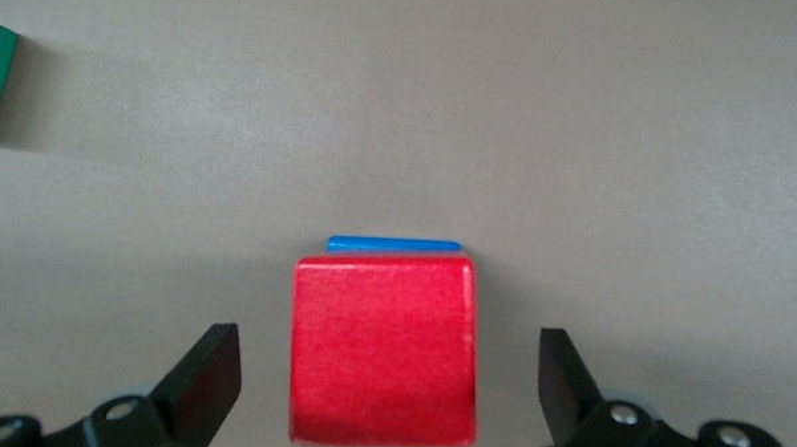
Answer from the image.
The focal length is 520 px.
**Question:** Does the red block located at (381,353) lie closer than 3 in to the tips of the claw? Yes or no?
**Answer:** Yes

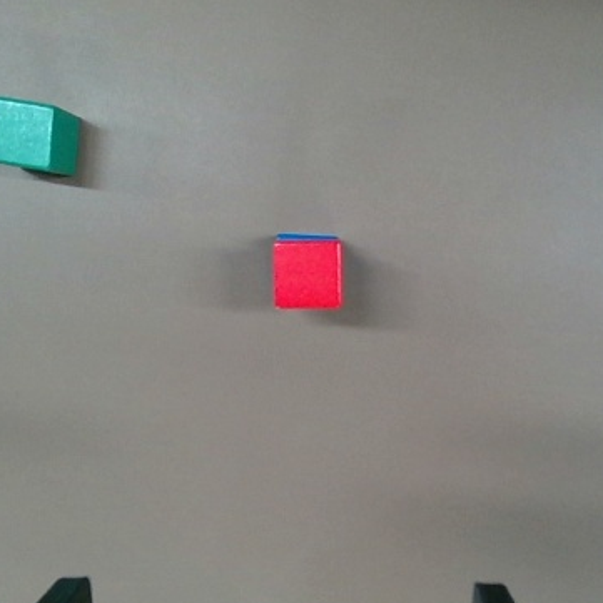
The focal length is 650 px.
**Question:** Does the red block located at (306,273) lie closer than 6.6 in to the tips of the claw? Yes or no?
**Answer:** No

